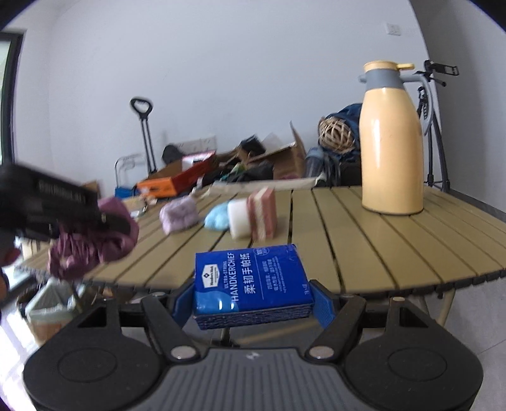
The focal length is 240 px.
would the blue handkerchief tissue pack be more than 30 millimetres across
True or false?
true

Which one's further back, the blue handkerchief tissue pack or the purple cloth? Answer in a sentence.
From the camera's viewpoint, the farther of the blue handkerchief tissue pack and the purple cloth is the purple cloth.

